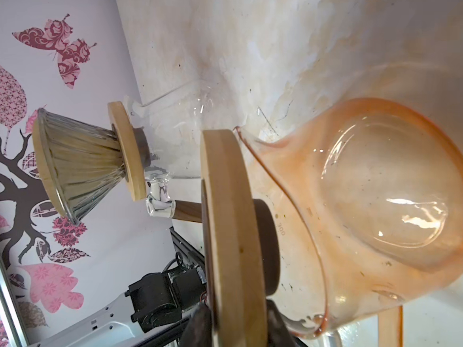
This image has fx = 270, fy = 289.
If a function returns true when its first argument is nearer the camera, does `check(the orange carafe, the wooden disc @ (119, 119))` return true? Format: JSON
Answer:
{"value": "yes"}
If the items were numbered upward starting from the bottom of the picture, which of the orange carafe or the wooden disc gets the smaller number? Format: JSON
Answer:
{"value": "the orange carafe"}
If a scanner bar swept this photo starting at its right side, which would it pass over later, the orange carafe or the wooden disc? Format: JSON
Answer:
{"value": "the wooden disc"}
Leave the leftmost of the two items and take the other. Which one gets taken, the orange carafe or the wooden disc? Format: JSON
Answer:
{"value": "the orange carafe"}
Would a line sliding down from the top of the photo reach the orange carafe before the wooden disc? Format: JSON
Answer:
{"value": "no"}
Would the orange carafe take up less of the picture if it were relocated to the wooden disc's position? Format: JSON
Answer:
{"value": "yes"}
